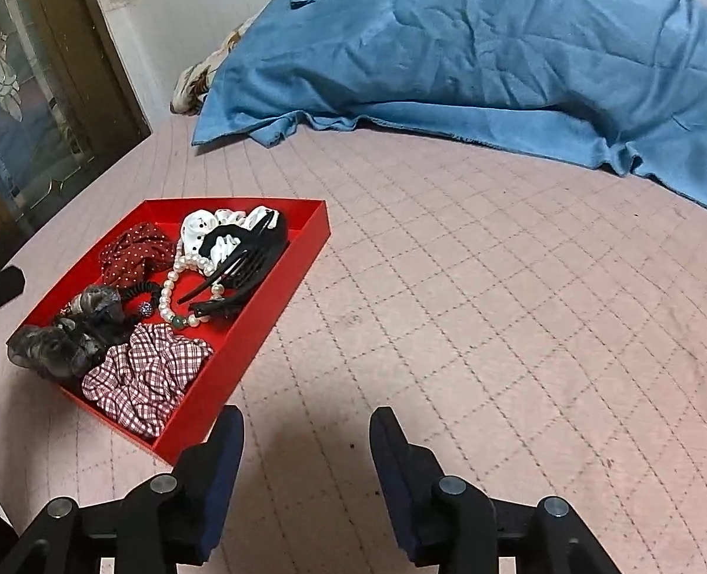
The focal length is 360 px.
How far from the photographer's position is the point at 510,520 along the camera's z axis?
0.067 metres

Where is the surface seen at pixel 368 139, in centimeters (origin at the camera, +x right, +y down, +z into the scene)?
(2.6, -21.1, 48.9)

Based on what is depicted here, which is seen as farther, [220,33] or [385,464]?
[220,33]

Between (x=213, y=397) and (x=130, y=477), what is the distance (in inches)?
3.01

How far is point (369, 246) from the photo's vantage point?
0.304 metres

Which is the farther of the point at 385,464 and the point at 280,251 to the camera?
the point at 280,251

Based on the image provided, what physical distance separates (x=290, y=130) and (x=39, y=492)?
56.8 cm

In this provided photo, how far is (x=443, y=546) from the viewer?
0.061 m

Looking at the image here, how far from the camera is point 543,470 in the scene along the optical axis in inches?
6.06

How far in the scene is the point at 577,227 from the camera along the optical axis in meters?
0.296

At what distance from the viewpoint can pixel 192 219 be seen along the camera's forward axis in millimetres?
297

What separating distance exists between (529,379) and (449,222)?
0.166m

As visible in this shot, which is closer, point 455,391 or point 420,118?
point 455,391

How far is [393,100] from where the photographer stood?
0.508 m

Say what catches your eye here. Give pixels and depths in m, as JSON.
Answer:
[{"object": "pink bed", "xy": [489, 296], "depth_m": 0.249}]

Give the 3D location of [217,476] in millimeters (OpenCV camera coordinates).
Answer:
(-32, 46, 75)

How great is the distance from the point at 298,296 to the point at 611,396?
23.3 cm

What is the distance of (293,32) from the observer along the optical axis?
57.5 centimetres
